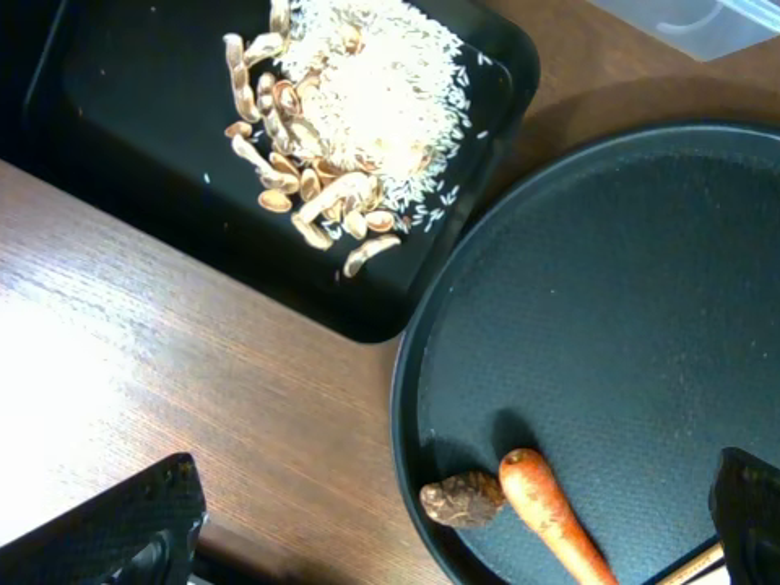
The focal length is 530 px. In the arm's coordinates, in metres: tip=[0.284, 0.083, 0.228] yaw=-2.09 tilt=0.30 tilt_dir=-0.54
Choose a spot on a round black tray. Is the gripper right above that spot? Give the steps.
Round black tray: pixel (696, 301)
Going straight down, the gripper lands at: (457, 289)
Error right in the picture ≈ 0.150 m
Error up in the picture ≈ -0.006 m
Picture right, in the arm's axes = (cos(yaw), sin(yaw)) = (cos(-2.09), sin(-2.09)) = (-0.496, -0.868)
Picture up, in the arm's axes = (-sin(yaw), cos(yaw)) = (0.868, -0.496)
Move = error right × picture right + error up × picture up = 0.150 × (-0.496, -0.868) + (-0.006) × (0.868, -0.496) = (-0.080, -0.127) m
New position = tip + move = (0.284, 0.083) + (-0.080, -0.127) = (0.204, -0.044) m
Length of the move = √((-0.080)² + (-0.127)²) = 0.150 m
Lined up (within 0.02 m)? 0.150 ≥ 0.02, so no
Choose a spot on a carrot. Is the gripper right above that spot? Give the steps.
Carrot: pixel (533, 493)
Going straight down, the gripper lands at: (457, 289)
Error right in the picture ≈ 0.048 m
Error up in the picture ≈ -0.124 m
Picture right, in the arm's axes = (cos(yaw), sin(yaw)) = (cos(-2.09), sin(-2.09)) = (-0.496, -0.868)
Picture up, in the arm's axes = (-sin(yaw), cos(yaw)) = (0.868, -0.496)
Move = error right × picture right + error up × picture up = 0.048 × (-0.496, -0.868) + (-0.124) × (0.868, -0.496) = (-0.131, 0.020) m
New position = tip + move = (0.284, 0.083) + (-0.131, 0.020) = (0.153, 0.103) m
Length of the move = √((-0.131)² + 0.020²) = 0.133 m
Lined up (within 0.02 m)? 0.133 ≥ 0.02, so no
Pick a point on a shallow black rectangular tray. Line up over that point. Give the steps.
Shallow black rectangular tray: pixel (86, 83)
Going straight down, the gripper lands at: (457, 289)
Error right in the picture ≈ -0.216 m
Error up in the picture ≈ 0.121 m
Picture right, in the arm's axes = (cos(yaw), sin(yaw)) = (cos(-2.09), sin(-2.09)) = (-0.496, -0.868)
Picture up, in the arm's axes = (-sin(yaw), cos(yaw)) = (0.868, -0.496)
Move = error right × picture right + error up × picture up = -0.216 × (-0.496, -0.868) + 0.121 × (0.868, -0.496) = (0.212, 0.127) m
New position = tip + move = (0.284, 0.083) + (0.212, 0.127) = (0.496, 0.210) m
Length of the move = √(0.212² + 0.127²) = 0.247 m
Lined up before the move (within 0.02 m)? 0.247 ≥ 0.02, so no
